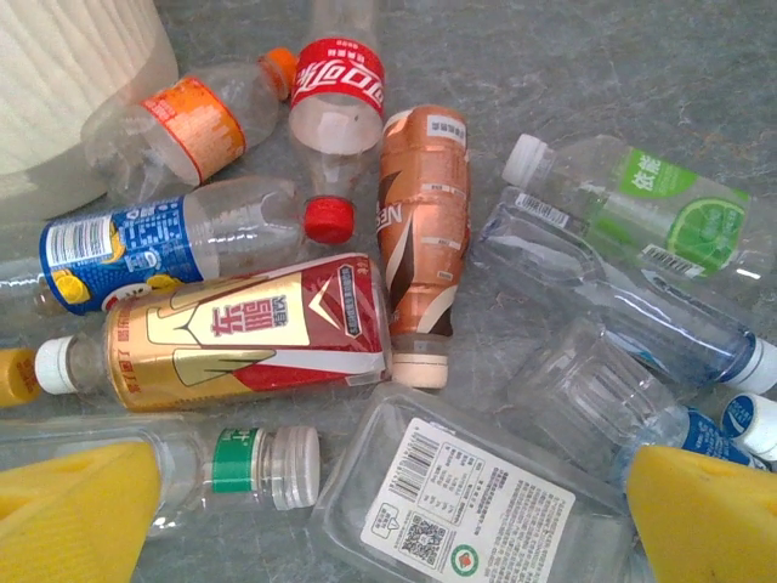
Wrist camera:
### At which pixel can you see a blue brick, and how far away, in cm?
No blue brick in view, so I can't say.

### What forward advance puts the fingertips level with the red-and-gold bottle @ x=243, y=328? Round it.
13 cm

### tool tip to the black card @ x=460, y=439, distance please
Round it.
I don't see a black card.

